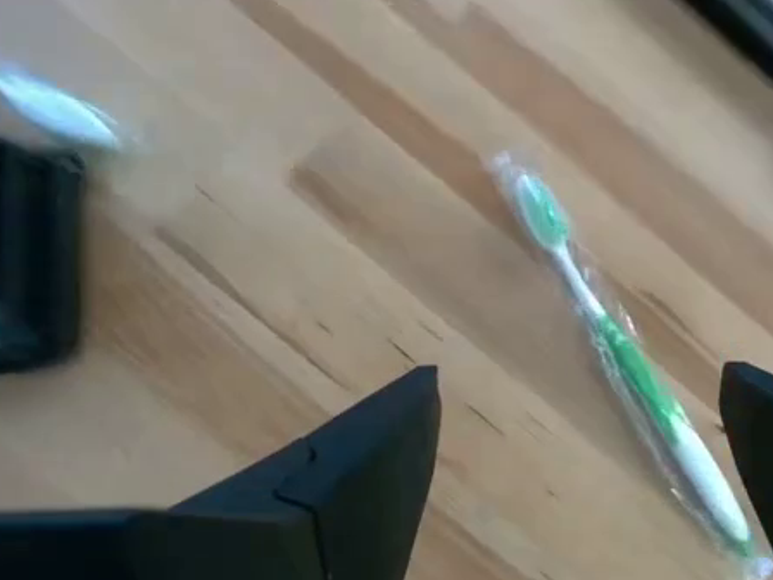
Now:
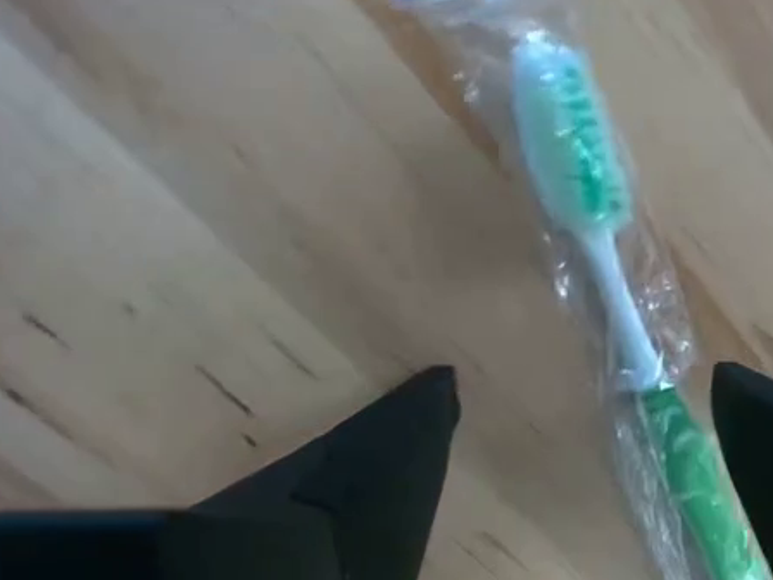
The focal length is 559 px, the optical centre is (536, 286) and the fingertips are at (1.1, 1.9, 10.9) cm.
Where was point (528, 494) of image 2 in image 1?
[542, 385]
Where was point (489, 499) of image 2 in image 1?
[524, 390]
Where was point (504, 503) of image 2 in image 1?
[532, 390]
